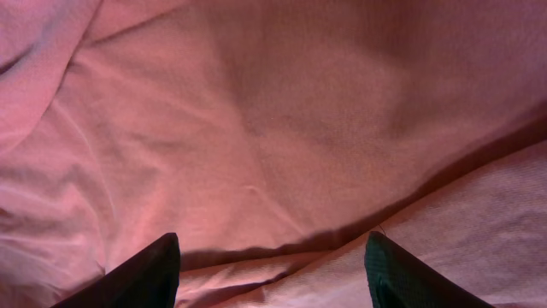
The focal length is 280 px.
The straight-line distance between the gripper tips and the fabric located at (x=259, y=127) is 7 cm.
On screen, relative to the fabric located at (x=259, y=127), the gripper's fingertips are lower.
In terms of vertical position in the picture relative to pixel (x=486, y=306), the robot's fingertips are further up.
